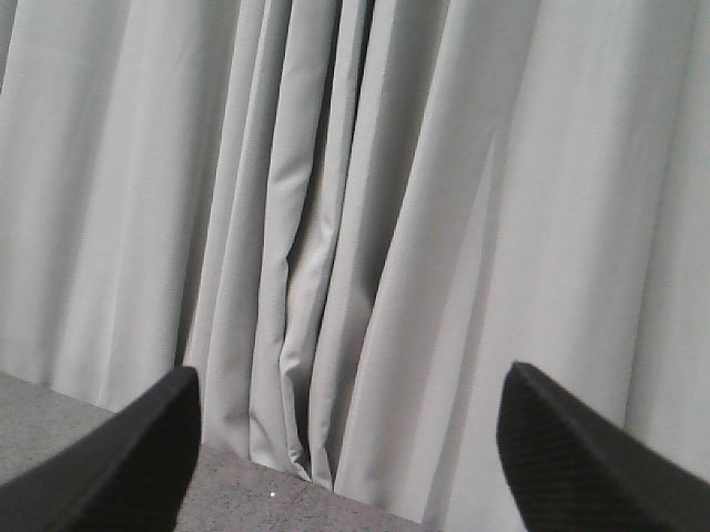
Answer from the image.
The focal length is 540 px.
Input: Range to the surface at [419, 112]?
Output: around 60.8 centimeters
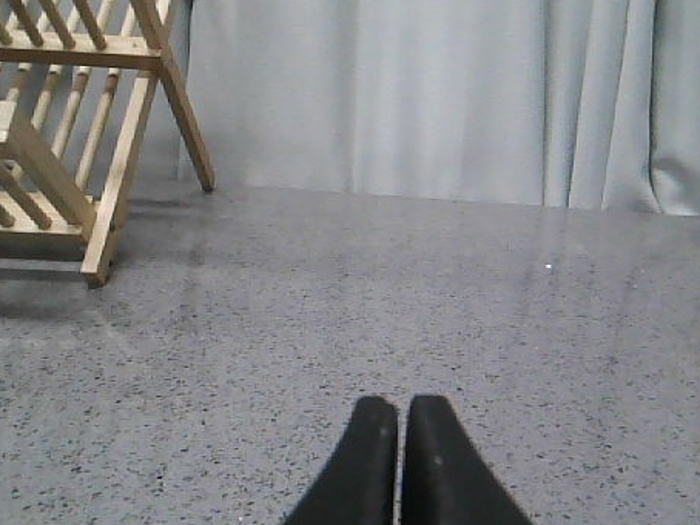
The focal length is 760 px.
Input: Range to the surface at [54, 53]?
Output: around 57.0 centimeters
